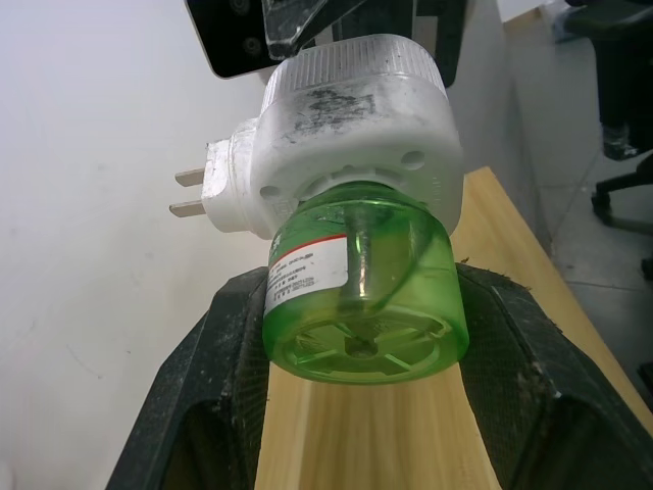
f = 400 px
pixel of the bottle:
357,296
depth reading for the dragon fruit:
Not in the image.
